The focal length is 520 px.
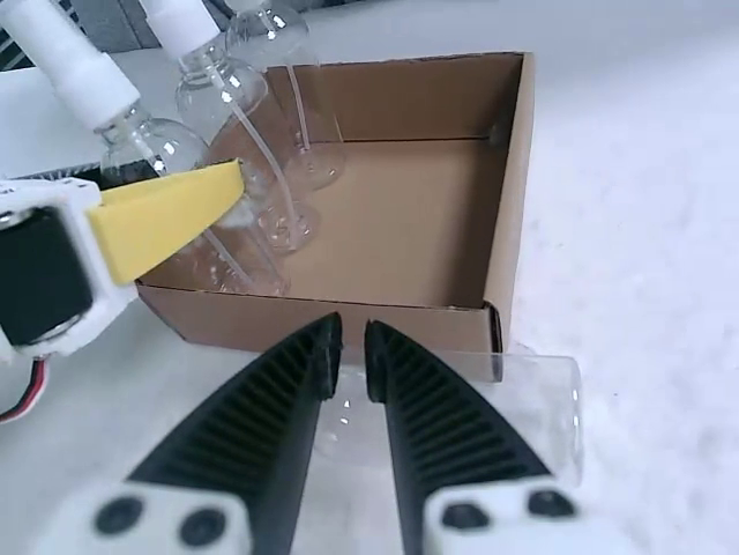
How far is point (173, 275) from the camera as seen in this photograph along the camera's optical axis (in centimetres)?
23.5

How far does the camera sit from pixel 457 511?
7.8 centimetres

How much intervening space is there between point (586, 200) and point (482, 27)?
0.240 meters

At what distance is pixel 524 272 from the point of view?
10.20 inches

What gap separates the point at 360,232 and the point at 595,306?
13.1cm

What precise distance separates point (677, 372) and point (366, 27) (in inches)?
16.58

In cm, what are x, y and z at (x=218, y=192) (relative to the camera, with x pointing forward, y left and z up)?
(19.8, 6.1, 3.2)

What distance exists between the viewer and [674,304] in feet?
0.752

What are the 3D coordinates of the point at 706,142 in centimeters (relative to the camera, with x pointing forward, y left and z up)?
(29.5, -18.5, 7.6)

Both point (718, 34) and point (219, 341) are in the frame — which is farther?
point (718, 34)

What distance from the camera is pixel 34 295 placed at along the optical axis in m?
0.142

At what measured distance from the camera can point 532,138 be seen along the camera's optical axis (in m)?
0.331

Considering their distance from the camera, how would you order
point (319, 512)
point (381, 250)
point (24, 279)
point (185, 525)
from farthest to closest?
point (381, 250) → point (319, 512) → point (24, 279) → point (185, 525)

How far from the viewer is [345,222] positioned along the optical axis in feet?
1.010

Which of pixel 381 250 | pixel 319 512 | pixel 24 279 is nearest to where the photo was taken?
pixel 24 279

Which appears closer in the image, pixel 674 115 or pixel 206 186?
pixel 206 186

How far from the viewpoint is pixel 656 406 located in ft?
0.661

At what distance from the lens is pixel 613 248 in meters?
0.257

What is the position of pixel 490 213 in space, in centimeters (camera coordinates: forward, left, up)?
(28.5, -6.1, 3.5)

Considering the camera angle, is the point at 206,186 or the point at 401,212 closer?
the point at 206,186

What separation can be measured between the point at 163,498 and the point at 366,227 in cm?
23.4

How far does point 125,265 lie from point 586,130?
27.9 cm

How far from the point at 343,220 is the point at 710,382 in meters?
0.199
